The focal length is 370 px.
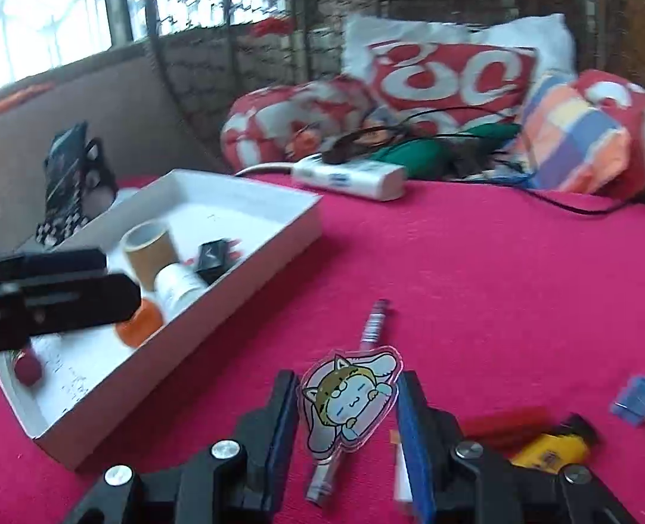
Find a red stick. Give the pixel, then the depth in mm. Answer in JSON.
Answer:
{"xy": [506, 424], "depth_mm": 148}

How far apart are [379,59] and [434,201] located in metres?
0.553

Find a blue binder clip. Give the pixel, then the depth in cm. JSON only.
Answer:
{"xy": [639, 394], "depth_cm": 12.8}

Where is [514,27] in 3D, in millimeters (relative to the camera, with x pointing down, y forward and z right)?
(-588, 674, 453)

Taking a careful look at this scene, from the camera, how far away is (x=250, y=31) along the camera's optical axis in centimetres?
70.7

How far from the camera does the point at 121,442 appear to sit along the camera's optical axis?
0.630 feet

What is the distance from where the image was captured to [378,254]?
0.312m

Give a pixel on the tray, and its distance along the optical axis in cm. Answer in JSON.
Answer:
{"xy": [172, 335], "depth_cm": 22.6}

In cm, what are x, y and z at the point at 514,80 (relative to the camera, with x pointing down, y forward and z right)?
(-40.1, 64.4, 40.3)

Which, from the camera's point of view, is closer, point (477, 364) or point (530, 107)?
point (477, 364)

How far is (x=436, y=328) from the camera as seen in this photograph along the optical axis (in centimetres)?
23.2

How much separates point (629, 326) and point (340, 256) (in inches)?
9.58

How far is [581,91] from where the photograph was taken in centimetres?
39.7

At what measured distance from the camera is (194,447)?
7.32 inches

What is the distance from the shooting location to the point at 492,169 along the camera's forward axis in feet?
1.591

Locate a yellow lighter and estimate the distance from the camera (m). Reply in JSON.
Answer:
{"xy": [551, 448], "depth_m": 0.133}

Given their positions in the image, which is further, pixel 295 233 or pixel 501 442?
pixel 295 233

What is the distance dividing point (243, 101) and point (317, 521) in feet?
1.962

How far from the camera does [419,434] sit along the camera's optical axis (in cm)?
8.1

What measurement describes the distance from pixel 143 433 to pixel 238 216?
0.862ft

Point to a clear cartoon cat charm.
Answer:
(348, 400)

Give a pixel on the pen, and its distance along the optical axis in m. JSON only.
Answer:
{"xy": [375, 329], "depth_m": 0.233}

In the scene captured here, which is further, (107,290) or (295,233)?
(295,233)
